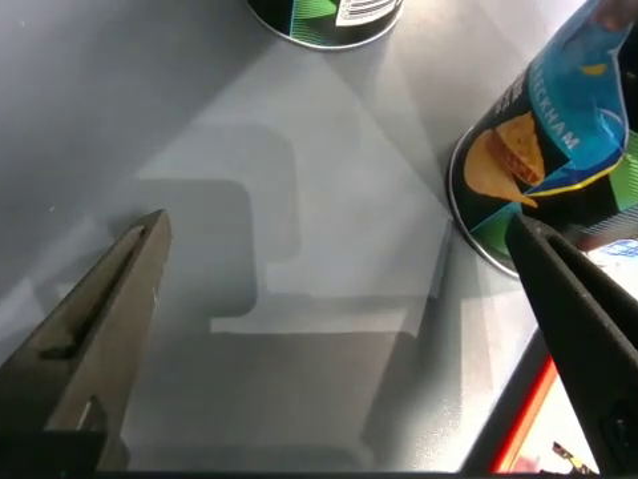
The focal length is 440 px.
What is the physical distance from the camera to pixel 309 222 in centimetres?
15.2

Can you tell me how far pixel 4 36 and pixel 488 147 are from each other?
0.597ft

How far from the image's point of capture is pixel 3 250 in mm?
137

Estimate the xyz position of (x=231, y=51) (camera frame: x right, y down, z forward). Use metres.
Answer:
(-0.035, -0.075, 0.173)

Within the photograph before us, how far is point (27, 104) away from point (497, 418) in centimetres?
19.5

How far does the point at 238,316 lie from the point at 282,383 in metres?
0.03

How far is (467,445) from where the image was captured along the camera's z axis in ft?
0.44

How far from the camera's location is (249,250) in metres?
0.15

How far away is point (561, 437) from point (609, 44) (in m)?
0.12

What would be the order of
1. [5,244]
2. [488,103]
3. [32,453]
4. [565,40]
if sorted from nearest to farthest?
[32,453]
[565,40]
[5,244]
[488,103]

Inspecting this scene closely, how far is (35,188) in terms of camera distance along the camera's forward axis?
14.5cm

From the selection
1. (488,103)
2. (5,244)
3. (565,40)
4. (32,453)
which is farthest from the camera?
(488,103)

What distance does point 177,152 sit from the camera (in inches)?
6.13

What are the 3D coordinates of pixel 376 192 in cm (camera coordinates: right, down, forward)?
(2.1, -1.7, 15.9)

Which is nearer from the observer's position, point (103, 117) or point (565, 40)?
point (565, 40)

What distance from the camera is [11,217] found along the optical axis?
14.1 cm

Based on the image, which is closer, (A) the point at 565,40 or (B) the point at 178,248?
(A) the point at 565,40

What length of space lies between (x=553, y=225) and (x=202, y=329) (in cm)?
10.8

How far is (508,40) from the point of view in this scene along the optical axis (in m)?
0.19

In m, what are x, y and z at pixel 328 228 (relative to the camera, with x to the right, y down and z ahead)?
(0.003, -0.004, 0.152)

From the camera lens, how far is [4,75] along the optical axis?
0.16 metres

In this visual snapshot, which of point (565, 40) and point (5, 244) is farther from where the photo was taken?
point (5, 244)

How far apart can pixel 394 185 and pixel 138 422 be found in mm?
114
